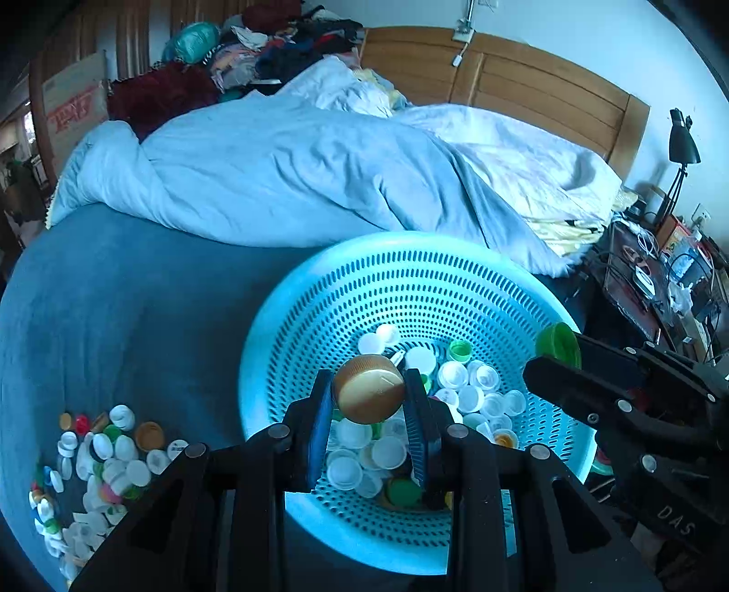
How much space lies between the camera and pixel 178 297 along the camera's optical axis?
0.39 metres

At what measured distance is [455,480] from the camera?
6.5cm

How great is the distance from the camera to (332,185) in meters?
0.49

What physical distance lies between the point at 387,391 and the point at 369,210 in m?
0.41

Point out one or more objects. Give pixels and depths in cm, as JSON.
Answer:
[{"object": "gold-brown bottle cap", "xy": [369, 389], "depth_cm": 10.7}, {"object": "dark blue bedspread", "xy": [128, 300], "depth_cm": 37.3}, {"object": "green cap", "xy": [557, 344], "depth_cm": 10.3}]

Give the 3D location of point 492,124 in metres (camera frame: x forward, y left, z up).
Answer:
(0.654, -0.392, 0.565)

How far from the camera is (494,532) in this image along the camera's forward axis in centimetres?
4.0

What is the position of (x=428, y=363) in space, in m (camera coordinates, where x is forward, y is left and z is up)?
(0.341, -0.080, -0.068)

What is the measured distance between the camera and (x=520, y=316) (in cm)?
32.5

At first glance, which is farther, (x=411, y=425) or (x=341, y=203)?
(x=341, y=203)

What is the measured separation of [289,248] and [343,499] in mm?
417

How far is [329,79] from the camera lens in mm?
942

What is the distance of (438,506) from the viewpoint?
0.22 m

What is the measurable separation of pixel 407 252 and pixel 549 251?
11.95 inches

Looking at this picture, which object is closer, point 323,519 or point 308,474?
point 308,474

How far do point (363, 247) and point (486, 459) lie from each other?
0.28m

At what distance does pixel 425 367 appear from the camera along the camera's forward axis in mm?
337

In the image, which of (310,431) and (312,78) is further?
(312,78)
